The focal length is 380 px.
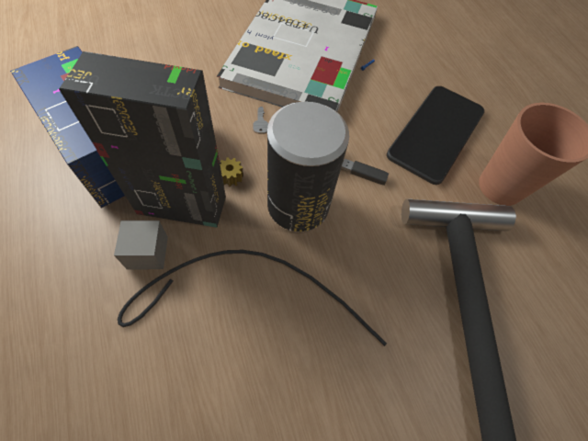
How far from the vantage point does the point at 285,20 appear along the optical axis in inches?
20.63

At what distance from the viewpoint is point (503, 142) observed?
382 millimetres

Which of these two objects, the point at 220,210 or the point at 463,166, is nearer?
the point at 220,210

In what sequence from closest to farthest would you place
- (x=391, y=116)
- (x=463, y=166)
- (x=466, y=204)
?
1. (x=466, y=204)
2. (x=463, y=166)
3. (x=391, y=116)

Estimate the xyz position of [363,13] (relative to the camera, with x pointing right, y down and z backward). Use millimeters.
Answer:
(100, -298, -543)

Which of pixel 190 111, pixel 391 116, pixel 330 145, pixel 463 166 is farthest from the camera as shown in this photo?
pixel 391 116

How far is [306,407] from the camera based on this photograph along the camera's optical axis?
315mm

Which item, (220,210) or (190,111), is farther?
(220,210)

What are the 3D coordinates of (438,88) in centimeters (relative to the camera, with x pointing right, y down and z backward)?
(18.9, -17.3, -49.4)

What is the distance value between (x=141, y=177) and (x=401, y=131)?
30.1 centimetres

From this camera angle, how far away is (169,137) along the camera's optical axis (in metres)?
0.269

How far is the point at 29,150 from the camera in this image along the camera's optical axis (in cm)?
41.9

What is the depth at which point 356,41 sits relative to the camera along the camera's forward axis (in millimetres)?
512

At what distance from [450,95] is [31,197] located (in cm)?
50.5

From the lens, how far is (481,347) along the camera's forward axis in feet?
1.060

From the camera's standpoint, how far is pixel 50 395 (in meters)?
0.307

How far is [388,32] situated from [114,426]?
1.909 ft

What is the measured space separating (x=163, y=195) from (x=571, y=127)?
398mm

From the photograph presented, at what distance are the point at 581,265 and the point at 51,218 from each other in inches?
21.51

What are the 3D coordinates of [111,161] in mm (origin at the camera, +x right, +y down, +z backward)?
(-149, -48, -308)

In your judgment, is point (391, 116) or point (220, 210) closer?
point (220, 210)

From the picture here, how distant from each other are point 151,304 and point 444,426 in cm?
27.4

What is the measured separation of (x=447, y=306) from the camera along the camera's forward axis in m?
0.364
